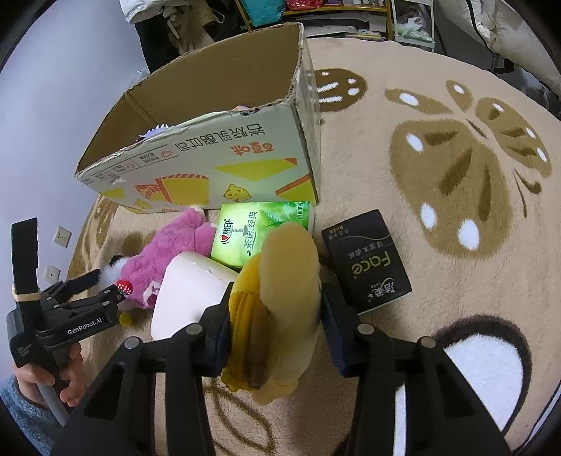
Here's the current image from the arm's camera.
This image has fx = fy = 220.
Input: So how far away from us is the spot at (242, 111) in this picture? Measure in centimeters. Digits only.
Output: 9.1
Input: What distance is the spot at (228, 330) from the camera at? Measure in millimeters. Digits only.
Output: 80
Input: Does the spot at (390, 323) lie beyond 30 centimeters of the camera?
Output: no
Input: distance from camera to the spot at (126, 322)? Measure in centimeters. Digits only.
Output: 17.7
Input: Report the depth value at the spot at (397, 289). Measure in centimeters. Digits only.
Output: 11.9
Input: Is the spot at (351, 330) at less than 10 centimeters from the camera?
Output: yes
